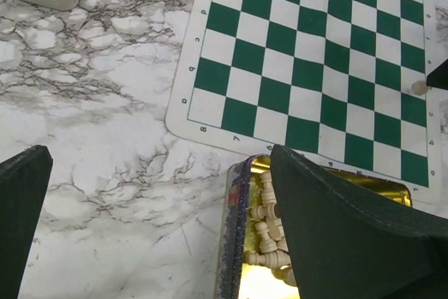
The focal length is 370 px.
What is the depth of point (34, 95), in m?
0.356
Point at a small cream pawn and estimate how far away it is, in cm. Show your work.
Position in the image: (268, 245)
Endpoints: (263, 222), (269, 252)
Apparent size = √((269 - 263)² + (252 - 222)²) = 31 px
Actual size ≈ 2.7 cm
Distance = focal length · actual size / apparent size = 370 · 2.7 / 31 = 32.2 cm
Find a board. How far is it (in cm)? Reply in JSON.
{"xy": [311, 28], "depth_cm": 45.4}
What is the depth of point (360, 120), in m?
0.431
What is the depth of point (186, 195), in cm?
36.0
